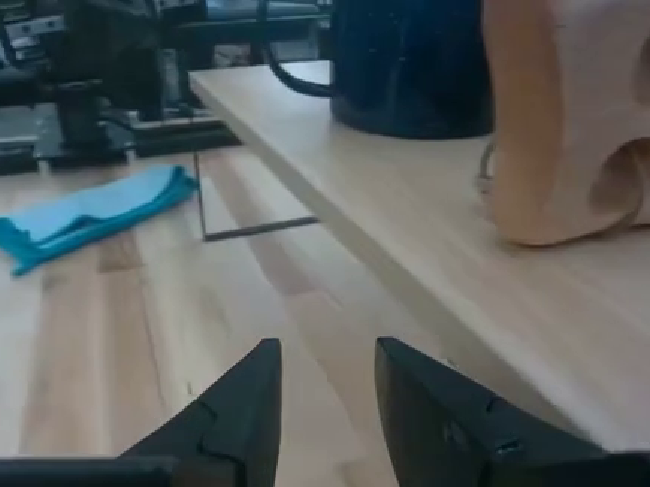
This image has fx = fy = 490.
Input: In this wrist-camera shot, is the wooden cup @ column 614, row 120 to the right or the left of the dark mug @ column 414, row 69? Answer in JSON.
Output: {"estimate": "right"}
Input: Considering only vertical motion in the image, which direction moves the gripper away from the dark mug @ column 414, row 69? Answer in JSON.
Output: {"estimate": "down"}
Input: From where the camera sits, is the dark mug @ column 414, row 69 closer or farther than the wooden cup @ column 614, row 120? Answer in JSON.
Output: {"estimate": "farther"}
